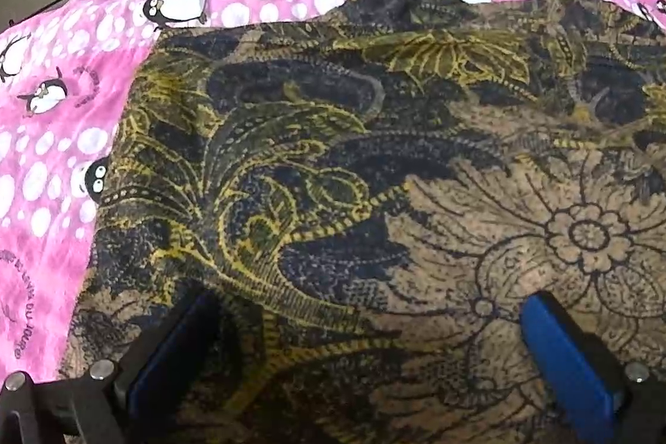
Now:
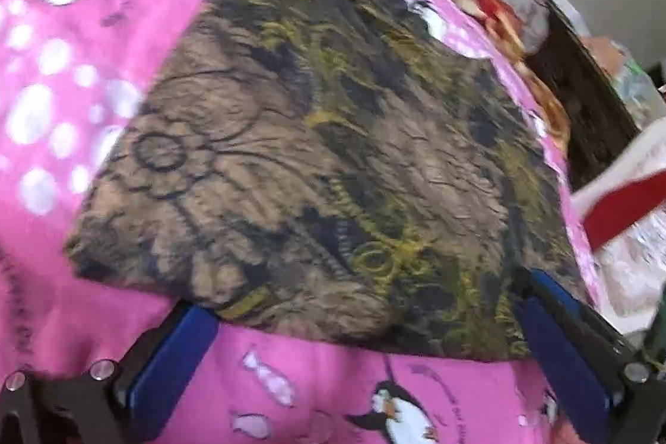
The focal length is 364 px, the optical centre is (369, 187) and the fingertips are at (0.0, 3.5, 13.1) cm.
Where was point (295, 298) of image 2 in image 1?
out of view
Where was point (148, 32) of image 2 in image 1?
[55, 332]
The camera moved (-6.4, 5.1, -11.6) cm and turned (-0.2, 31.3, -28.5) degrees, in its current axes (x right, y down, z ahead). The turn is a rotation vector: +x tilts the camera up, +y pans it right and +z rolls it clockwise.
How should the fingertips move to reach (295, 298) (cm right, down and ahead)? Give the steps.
Same point in image 1: out of view, so can't triangulate
Depth by eye ≈ 11.8 cm
Right of the camera ≈ -2.5 cm
Down from the camera ≈ 3.8 cm
From the fingertips = (right, down, depth) - fingertips = (-2.5, 3.8, 11.8) - (0.0, 3.5, 13.1) = (-2.5, 0.3, -1.3) cm
Would the fingertips close on that exact spot? maybe
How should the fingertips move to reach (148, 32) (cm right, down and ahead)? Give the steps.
Same point in image 1: (55, 332)
Lens distortion: too large to triangulate
Depth by eye ≈ 12.6 cm
Right of the camera ≈ -9.6 cm
Down from the camera ≈ -6.7 cm
From the fingertips = (right, down, depth) - fingertips = (-9.6, -6.7, 12.6) - (0.0, 3.5, 13.1) = (-9.6, -10.2, -0.5) cm
Would the fingertips close on that exact spot? no
